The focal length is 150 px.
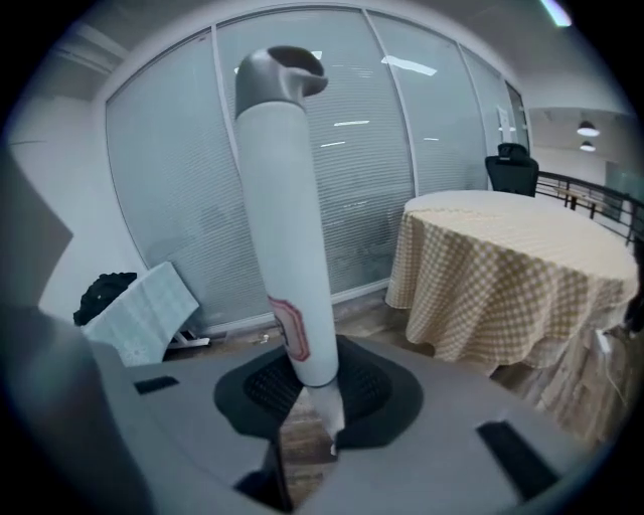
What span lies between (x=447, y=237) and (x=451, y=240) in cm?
1.3

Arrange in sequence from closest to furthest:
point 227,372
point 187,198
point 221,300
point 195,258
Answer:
point 227,372, point 187,198, point 195,258, point 221,300

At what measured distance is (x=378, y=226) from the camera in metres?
1.01

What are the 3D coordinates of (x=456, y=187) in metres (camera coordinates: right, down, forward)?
(1.120, -0.615, 0.968)

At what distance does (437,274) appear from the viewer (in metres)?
0.35

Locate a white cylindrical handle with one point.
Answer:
[287, 231]

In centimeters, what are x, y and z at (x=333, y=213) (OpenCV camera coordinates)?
(6.1, -29.0, 92.2)

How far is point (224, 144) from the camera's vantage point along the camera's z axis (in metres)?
0.65

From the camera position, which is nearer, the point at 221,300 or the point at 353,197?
the point at 353,197

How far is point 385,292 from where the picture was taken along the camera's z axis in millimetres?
1168

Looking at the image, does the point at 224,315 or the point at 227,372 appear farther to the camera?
the point at 224,315

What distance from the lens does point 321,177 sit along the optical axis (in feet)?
2.69

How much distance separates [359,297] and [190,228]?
52.34 inches

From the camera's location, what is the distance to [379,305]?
42.36 inches

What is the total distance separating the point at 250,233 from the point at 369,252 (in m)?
0.83

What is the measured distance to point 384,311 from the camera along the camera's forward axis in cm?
101.5

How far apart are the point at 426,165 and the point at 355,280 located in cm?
101.5

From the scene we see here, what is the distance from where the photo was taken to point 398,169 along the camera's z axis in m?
0.86
